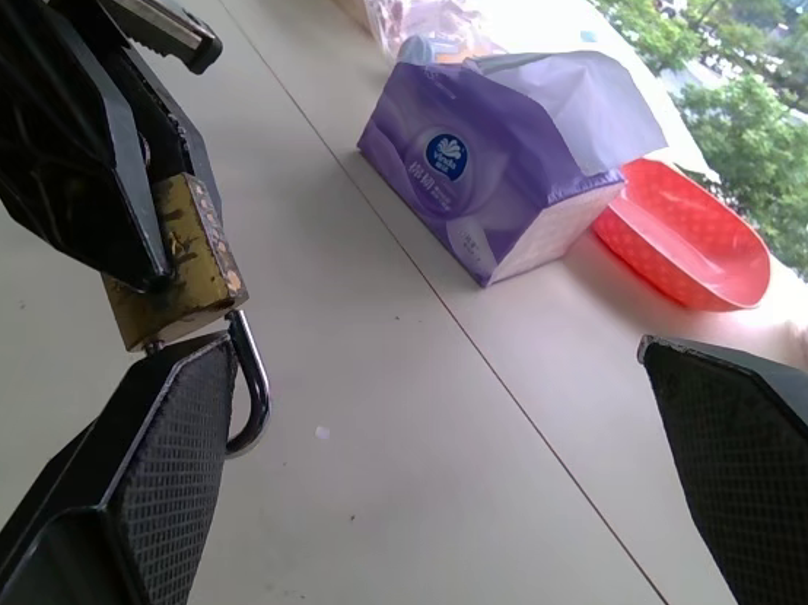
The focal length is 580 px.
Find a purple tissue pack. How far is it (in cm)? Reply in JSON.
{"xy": [474, 155], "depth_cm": 31.9}
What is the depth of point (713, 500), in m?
0.08
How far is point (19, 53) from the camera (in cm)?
9.5
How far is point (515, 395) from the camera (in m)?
0.29
